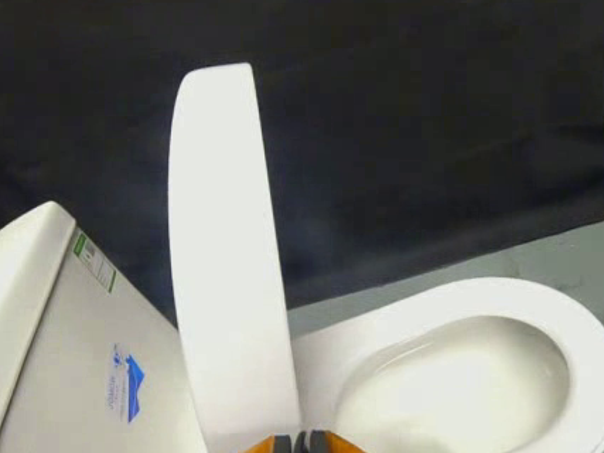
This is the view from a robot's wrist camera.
Of point (403, 106) and point (61, 387), which is a longer way from the camera? Answer in a sentence.

I think point (403, 106).

Need to know the nearer one: point (456, 205) or point (289, 16). Answer in a sentence.

That's point (289, 16).

how far is point (289, 16) from point (456, 205) in real life
Answer in a sentence.

They're about 665 millimeters apart.

Tell me the distance between the camera and point (227, 307). Tell me briefly.

Around 135 millimeters.

Checking: how far is point (115, 14) from my camera right now? Tell me briefly.

Somewhere near 719 millimeters.

i need the depth for point (528, 283)
Tell me briefly.

Around 539 millimeters.

